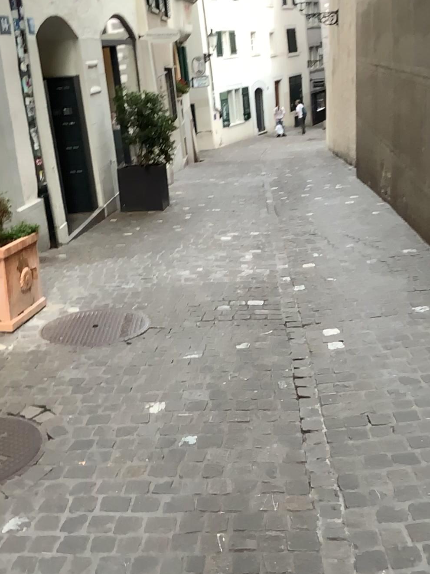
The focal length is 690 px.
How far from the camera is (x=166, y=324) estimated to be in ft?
14.6

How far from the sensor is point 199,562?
225cm

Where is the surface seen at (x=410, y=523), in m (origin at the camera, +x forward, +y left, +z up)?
(2.35, -0.65, -0.78)

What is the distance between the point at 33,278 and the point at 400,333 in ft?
8.43

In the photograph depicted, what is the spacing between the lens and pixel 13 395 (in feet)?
11.7

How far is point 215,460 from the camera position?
282cm

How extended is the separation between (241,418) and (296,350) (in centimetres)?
83

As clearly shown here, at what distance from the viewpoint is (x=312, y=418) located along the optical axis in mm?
3110

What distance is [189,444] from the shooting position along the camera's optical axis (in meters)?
2.95

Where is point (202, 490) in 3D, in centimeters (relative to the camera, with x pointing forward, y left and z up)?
(263, 5, -75)

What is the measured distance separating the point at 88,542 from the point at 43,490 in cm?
40

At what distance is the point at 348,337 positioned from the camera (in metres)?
3.98

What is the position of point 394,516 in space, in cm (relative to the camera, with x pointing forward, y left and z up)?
(239, -60, -77)

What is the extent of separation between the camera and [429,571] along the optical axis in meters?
2.13

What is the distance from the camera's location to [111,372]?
3757 mm
